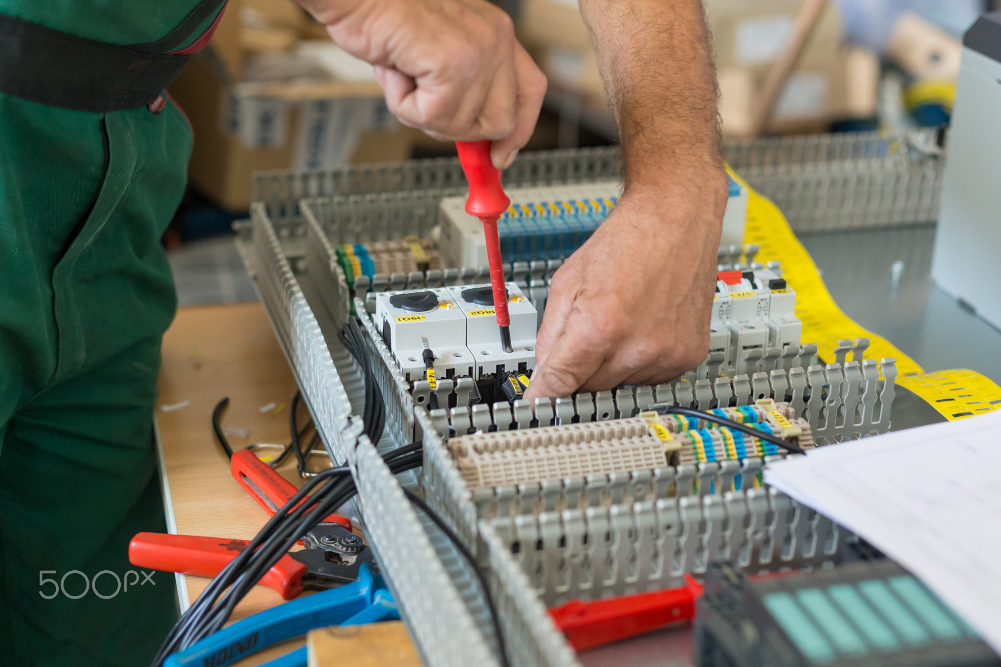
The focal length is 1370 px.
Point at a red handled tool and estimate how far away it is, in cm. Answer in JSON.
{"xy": [282, 577], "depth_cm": 74.5}
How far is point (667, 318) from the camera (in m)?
0.786
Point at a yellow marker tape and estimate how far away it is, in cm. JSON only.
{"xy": [809, 286], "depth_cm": 98.9}
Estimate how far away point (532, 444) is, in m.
0.719
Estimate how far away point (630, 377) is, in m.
0.792
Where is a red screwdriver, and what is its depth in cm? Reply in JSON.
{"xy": [488, 215], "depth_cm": 79.6}
